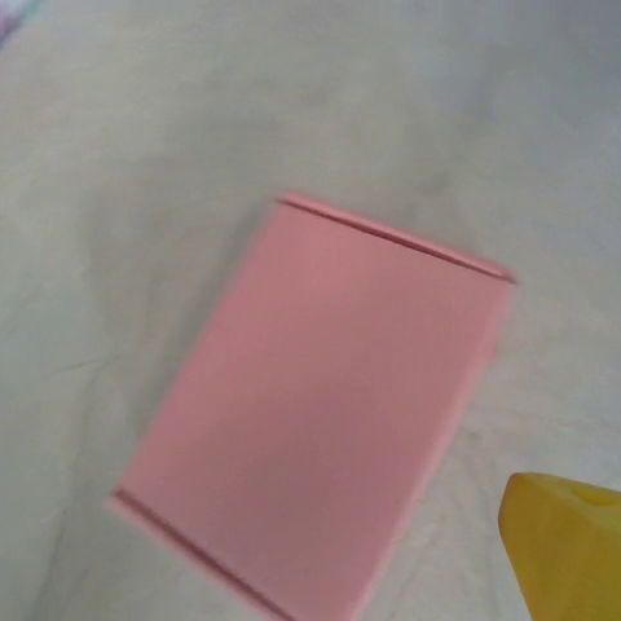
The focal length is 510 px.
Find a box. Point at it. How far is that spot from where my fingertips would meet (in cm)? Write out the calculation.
Where the fingertips would meet: pixel (244, 504), depth ≈ 9.3 cm
Box: pixel (291, 449), depth ≈ 18.7 cm
Ahead = object depth - fingertip depth = 18.7 - 9.3 = 9.4 cm
Right of the fingertips ≈ 1.8 cm
Down from the fingertips ≈ 1.5 cm
Straight-line distance = sqrt(ahead^2 + right^2 + down^2) = sqrt(9.4^2 + 1.8^2 + 1.5^2) = 9.7 cm
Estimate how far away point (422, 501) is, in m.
0.210
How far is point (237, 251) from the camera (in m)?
0.272
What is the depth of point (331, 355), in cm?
19.5
